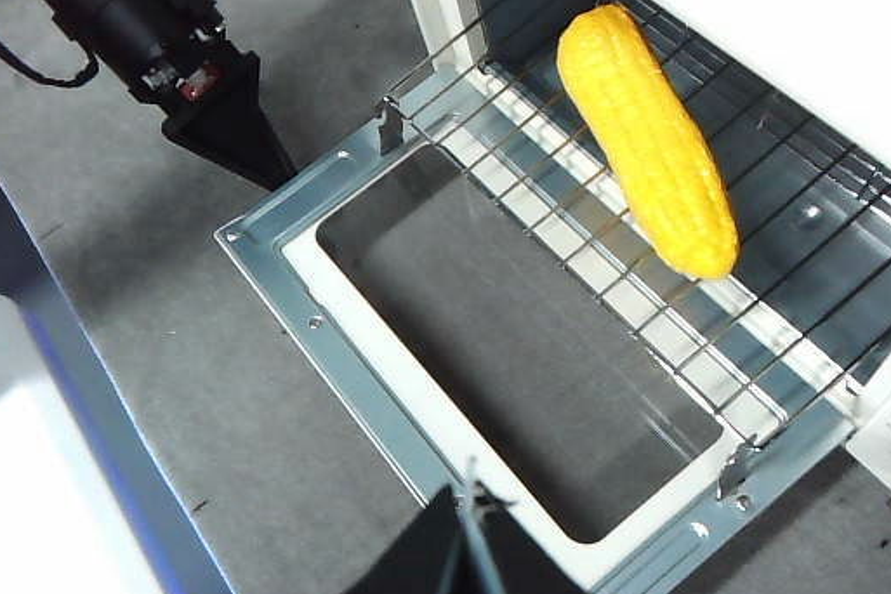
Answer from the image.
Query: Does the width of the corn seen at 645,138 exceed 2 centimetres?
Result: Yes
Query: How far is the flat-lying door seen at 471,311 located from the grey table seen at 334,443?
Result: ~10.3 centimetres
